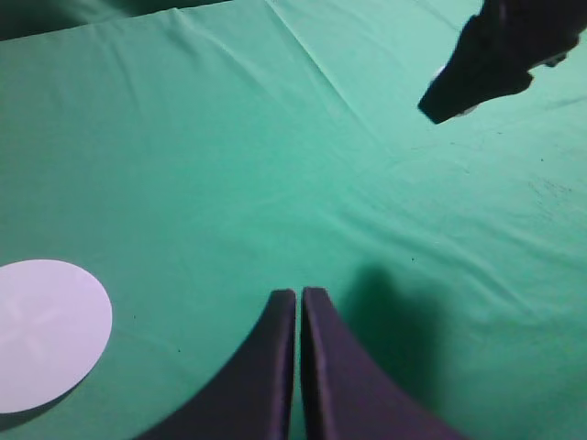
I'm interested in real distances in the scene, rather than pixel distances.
| point-to-point distance pixel (103, 286)–pixel (417, 135) | 348 mm |
| depth reading for pixel (460, 239) | 413 mm |
| pixel (103, 286) distance from lens | 364 mm |
| range to pixel (417, 135) | 496 mm |
| pixel (253, 147) distance from lens | 470 mm |
| range to pixel (518, 341) | 356 mm |
